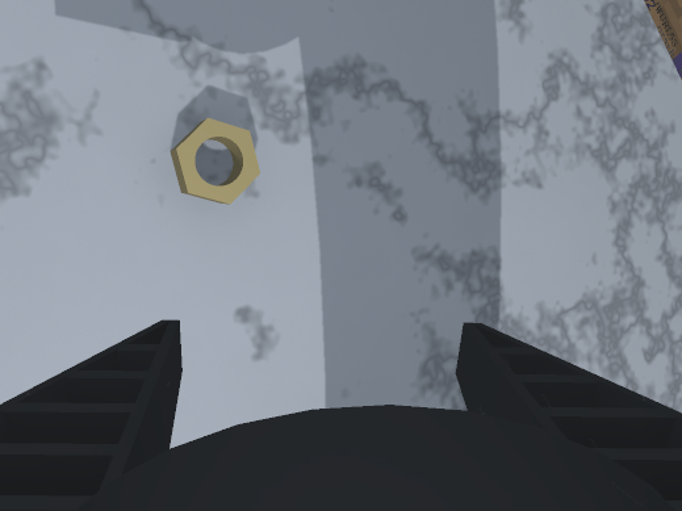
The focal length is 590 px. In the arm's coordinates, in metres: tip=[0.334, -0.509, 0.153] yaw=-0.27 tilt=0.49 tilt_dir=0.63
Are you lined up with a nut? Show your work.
Nut: pixel (239, 155)
Where the gripper would land: (210, 277)
Error right in the picture ≈ 0.008 m
Error up in the picture ≈ 0.043 m
Picture right, in the arm's axes = (cos(yaw), sin(yaw)) = (cos(-0.27), sin(-0.27)) = (0.964, -0.267)
Picture up, in the arm's axes = (-sin(yaw), cos(yaw)) = (0.267, 0.964)
Move = error right × picture right + error up × picture up = 0.008 × (0.964, -0.267) + 0.043 × (0.267, 0.964) = (0.019, 0.039) m
New position = tip + move = (0.334, -0.509) + (0.019, 0.039) = (0.353, -0.470) m
Distance to move = √(0.019² + 0.039²) = 0.043 m
Lined up (within 0.02 m)? 0.043 ≥ 0.02, so no
